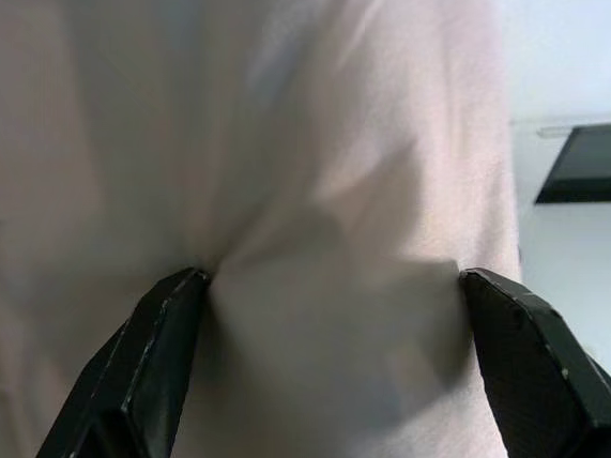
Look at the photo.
Range to the surface at (90, 35), in cm? A rough figure will do. Just the number.
Answer: 8
I'm checking: the surface at (310, 168) further than 4 cm from the camera?
Answer: yes
For this image, determine the depth of the surface at (422, 159). Report lengths in cm. A rough figure will do. Just the number.
Answer: 10
the camera and the surface at (272, 359) more than 13 cm apart?
Answer: no
